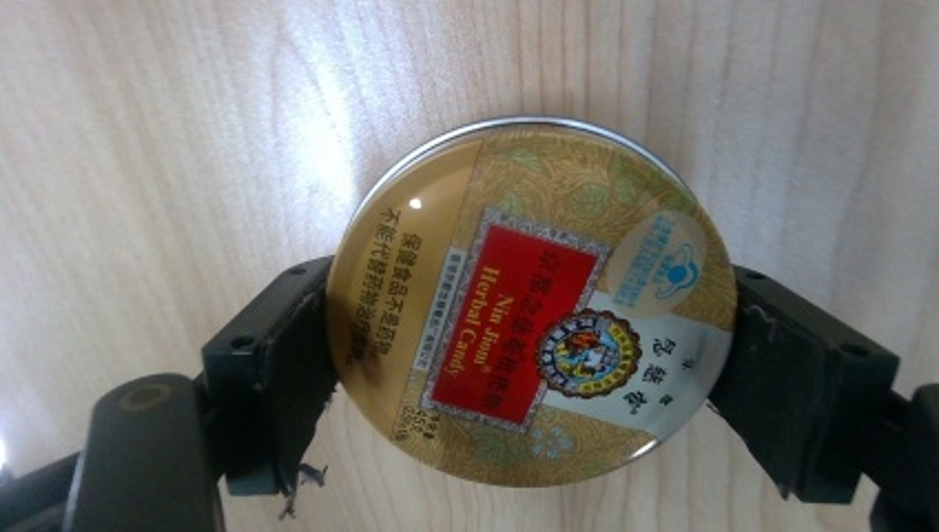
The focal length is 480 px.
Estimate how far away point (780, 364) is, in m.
0.07
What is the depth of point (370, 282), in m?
0.08
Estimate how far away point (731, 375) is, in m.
0.08
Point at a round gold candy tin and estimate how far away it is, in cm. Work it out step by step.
Position in the image: (532, 293)
Edges: (328, 301), (734, 301)
Size in pixels = 734 - 328 = 406 px
True size ~ 6.6 cm
Depth = focal length * true size / size in pixels = 480 * 6.6 / 406 = 7.8 cm
